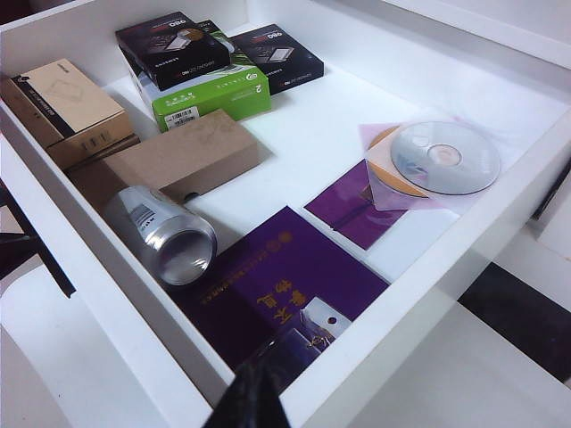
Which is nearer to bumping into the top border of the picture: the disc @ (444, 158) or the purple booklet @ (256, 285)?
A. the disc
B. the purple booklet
A. the disc

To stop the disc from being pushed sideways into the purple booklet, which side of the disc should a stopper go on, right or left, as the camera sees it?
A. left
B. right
A. left

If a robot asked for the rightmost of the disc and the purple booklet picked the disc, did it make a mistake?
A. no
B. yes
A. no

